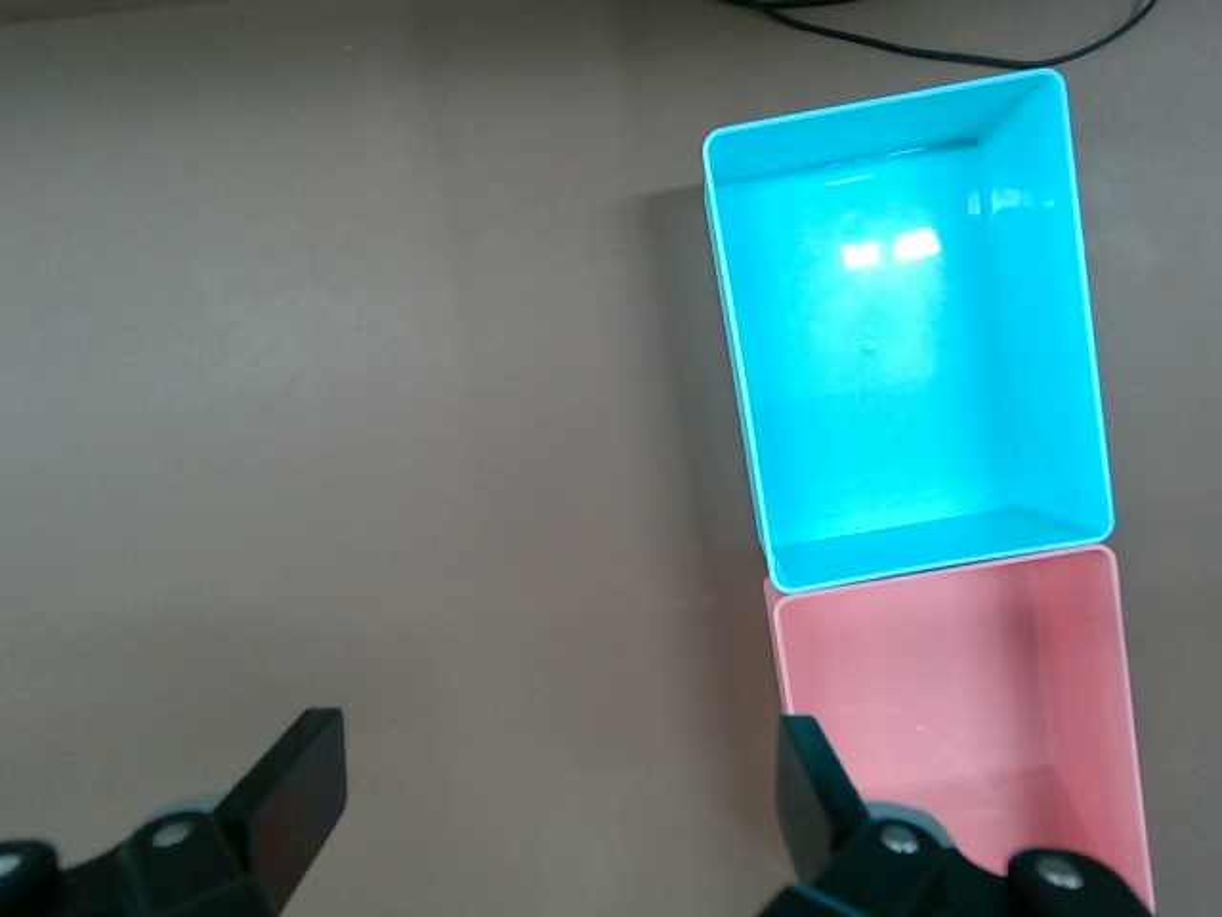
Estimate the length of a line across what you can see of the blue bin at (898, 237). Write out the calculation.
Actual span ≈ 32.8 cm
Edge pixels: (878, 99), (952, 563)
Span in pixels = √((952 − 878)² + (563 − 99)²) = 470 px
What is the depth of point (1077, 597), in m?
0.557
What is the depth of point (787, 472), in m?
0.612
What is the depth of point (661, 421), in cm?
60.9
